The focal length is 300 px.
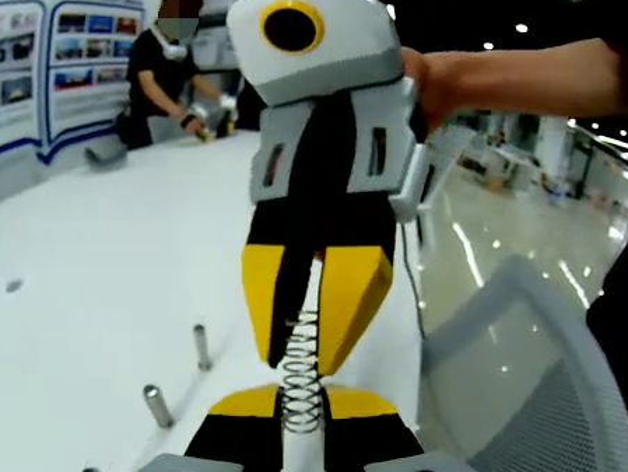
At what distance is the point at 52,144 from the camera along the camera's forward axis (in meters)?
1.453

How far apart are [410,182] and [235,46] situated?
0.101 m

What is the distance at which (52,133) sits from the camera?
141.8cm

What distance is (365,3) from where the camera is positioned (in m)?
0.095

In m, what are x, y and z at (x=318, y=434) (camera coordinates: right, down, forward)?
(0.007, 0.177, 0.224)

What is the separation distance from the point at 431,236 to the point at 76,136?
245.5 centimetres

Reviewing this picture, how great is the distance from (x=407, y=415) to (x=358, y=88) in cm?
28.4

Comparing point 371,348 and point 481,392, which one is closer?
point 481,392

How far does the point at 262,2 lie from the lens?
0.304 ft

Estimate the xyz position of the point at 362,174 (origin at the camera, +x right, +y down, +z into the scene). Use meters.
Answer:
(0.019, -0.024, 0.113)

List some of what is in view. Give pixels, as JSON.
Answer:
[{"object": "small coiled spring", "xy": [301, 373]}]

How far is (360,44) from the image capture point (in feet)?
0.346

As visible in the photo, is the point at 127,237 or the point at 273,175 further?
the point at 127,237

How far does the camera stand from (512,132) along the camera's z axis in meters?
4.813

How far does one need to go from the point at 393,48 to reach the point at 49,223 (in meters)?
0.734

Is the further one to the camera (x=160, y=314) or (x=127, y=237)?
(x=127, y=237)

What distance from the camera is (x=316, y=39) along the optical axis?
0.104 m

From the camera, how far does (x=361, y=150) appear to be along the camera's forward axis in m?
0.118
